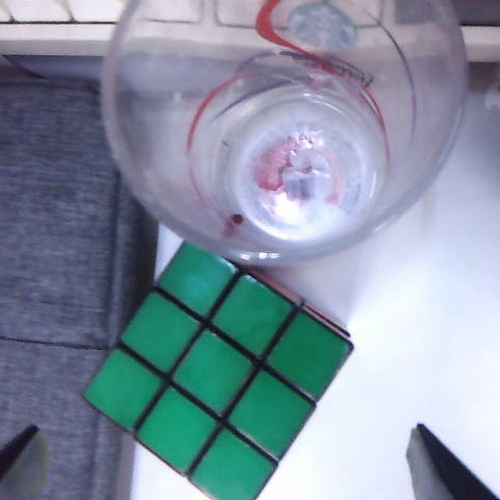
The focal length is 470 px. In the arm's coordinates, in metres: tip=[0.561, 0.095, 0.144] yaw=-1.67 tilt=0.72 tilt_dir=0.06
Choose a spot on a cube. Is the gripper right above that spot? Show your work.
Cube: at (123, 385)
Where the gripper would land: (274, 388)
Error right in the picture ≈ -0.053 m
Error up in the picture ≈ -0.001 m
Picture right, in the arm's axes = (cos(yaw), sin(yaw)) = (cos(-1.67), sin(-1.67)) = (-0.099, -0.995)
Picture up, in the arm's axes = (-sin(yaw), cos(yaw)) = (0.995, -0.099)
Move = error right × picture right + error up × picture up = -0.053 × (-0.099, -0.995) + (-0.001) × (0.995, -0.099) = (0.004, 0.053) m
Goal = tip + move = (0.561, 0.095) + (0.004, 0.053) = (0.565, 0.148) m
Length of the move = √(0.004² + 0.053²) = 0.053 m
Lined up (within 0.02 m)? 0.053 ≥ 0.02, so no
